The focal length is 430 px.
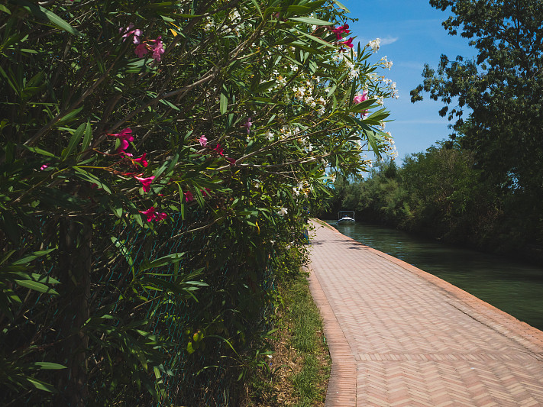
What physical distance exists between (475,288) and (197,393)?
12.9 meters

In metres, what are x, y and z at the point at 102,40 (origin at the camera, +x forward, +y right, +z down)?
(2.27, -0.89, -0.86)

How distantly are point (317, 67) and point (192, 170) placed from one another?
1.01m

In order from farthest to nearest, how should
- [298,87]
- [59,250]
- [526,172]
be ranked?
[526,172] → [298,87] → [59,250]

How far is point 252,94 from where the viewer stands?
225 cm

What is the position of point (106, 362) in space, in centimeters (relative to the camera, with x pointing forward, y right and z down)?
(209, -80, 77)

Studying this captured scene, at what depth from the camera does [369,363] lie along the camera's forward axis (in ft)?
18.2

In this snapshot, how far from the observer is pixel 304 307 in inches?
295

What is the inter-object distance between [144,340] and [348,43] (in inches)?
77.7

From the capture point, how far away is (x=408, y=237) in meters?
34.4

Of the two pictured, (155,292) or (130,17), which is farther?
(155,292)

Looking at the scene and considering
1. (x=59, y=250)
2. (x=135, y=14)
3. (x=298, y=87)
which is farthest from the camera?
(x=298, y=87)

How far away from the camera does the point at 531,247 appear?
70.3 ft

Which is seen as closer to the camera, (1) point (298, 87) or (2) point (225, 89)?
(2) point (225, 89)

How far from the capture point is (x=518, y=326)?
7.16 m

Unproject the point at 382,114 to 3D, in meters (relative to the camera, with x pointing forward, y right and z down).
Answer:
(2.05, 0.53, -0.42)

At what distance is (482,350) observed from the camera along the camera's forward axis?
19.9ft

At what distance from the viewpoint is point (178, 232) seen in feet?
8.81

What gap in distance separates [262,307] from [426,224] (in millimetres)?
35023

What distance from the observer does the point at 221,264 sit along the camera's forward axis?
2.97 m

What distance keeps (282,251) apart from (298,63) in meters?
4.40

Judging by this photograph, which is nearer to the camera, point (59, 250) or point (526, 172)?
point (59, 250)

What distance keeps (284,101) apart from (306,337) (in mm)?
3831
